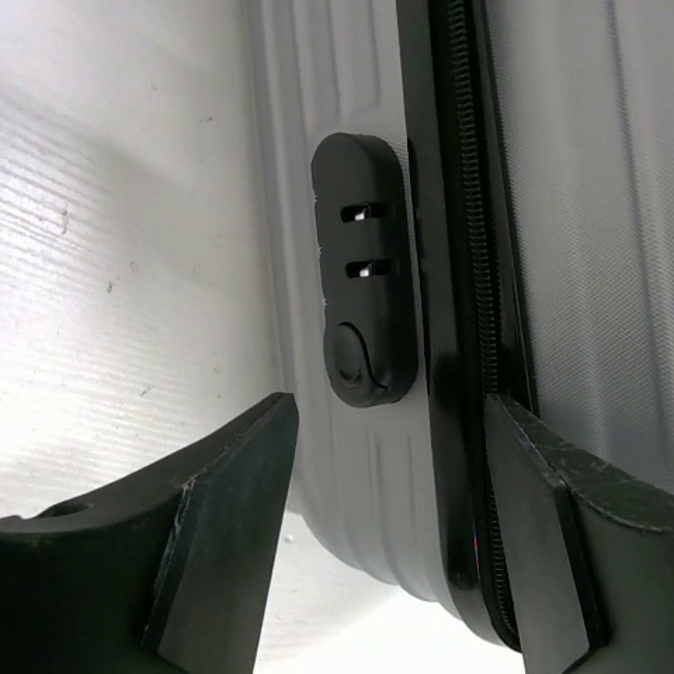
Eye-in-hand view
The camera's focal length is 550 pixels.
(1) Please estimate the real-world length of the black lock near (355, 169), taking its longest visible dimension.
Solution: 7.4 centimeters
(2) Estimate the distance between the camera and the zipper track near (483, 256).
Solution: 13.9 centimeters
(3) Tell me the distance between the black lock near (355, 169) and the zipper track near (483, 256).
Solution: 4.3 centimeters
